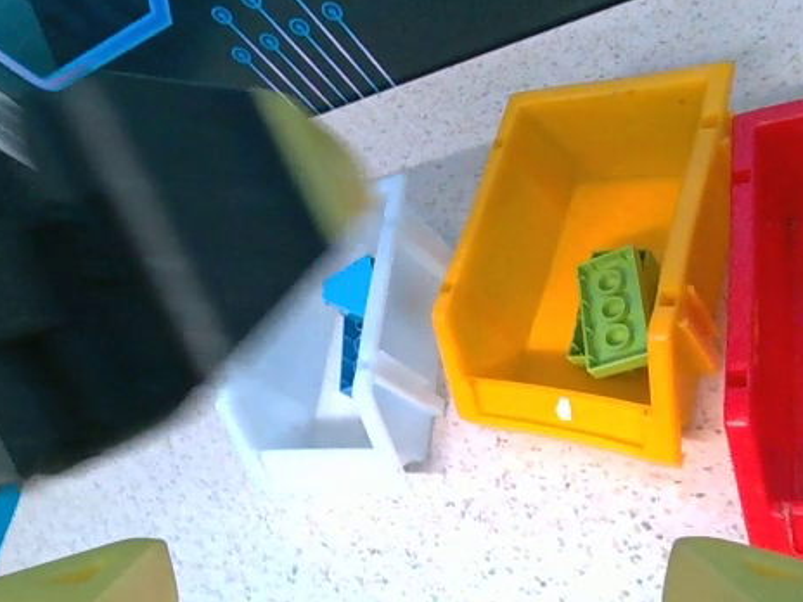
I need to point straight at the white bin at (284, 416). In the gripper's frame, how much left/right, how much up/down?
Left by 84 mm and down by 183 mm
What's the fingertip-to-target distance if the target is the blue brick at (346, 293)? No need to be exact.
334 mm
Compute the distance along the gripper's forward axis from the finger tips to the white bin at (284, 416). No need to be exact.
306 mm
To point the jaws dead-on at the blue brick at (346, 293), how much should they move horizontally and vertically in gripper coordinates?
Left by 40 mm and down by 99 mm
